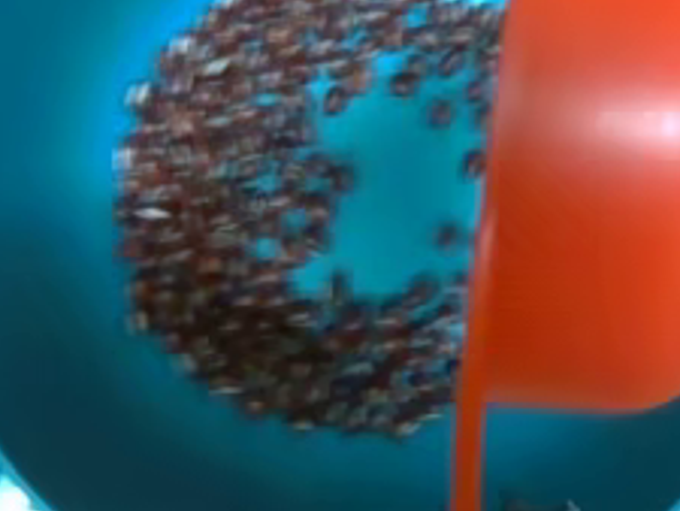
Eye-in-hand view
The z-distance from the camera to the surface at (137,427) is 21.3 cm.
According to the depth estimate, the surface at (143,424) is 21.4 cm from the camera.
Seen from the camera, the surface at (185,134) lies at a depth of 23.4 cm.
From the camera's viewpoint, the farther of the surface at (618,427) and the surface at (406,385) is the surface at (406,385).
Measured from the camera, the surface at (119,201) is 23.2 cm away.
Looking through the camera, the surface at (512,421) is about 22.5 cm away.
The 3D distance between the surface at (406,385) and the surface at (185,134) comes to 7.8 cm.
